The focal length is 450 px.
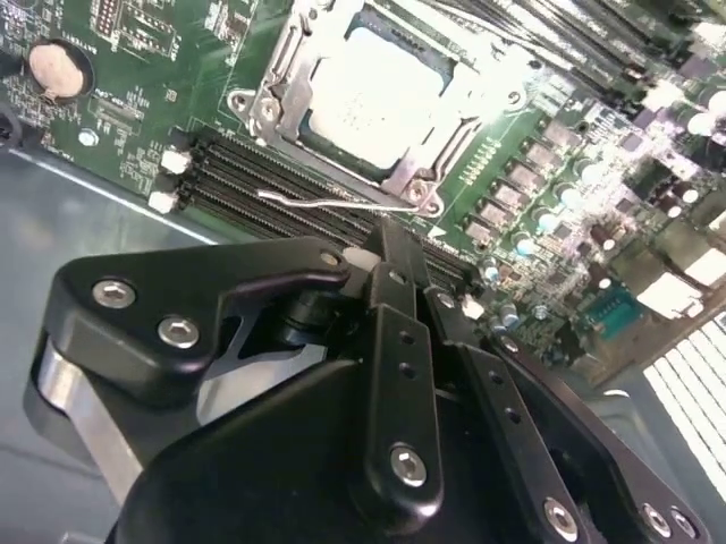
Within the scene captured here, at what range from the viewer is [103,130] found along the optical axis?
0.635 ft

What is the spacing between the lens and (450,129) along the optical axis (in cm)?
18.1

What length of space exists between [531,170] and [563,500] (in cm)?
14.9

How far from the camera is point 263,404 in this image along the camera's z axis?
0.234 feet

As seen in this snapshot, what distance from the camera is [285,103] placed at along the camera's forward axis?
17.8cm

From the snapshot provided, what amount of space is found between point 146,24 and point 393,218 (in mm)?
127

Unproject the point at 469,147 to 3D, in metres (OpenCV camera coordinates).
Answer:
(0.046, -0.052, 0.191)

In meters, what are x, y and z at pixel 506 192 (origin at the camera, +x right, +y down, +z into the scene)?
(0.063, -0.033, 0.193)

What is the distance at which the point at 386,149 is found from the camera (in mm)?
185

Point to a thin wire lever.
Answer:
(329, 203)

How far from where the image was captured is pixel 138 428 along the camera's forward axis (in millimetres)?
65

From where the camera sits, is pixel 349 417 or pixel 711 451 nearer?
pixel 349 417

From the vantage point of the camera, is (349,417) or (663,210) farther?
(663,210)

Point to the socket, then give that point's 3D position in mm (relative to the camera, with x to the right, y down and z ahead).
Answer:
[368,102], at (3, -65, 174)

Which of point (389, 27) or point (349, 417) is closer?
point (349, 417)

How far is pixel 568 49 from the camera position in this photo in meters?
0.166

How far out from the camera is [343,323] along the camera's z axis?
0.112 meters

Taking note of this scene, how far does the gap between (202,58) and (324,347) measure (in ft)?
0.430

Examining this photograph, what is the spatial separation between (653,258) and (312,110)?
162 mm
